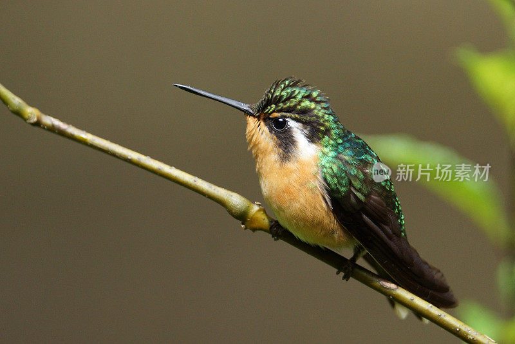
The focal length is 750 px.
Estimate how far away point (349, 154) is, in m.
0.190
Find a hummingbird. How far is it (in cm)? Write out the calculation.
Position in the image: (331, 187)
Edge pixels: (183, 85), (445, 307)
Size in pixels = √((445 - 183)² + (307 - 85)²) = 343 px
Actual size ≈ 8.7 cm
Depth = focal length · actual size / size in pixels = 750 · 8.7 / 343 = 19.0 cm
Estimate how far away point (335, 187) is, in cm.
18.8
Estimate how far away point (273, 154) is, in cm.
19.0
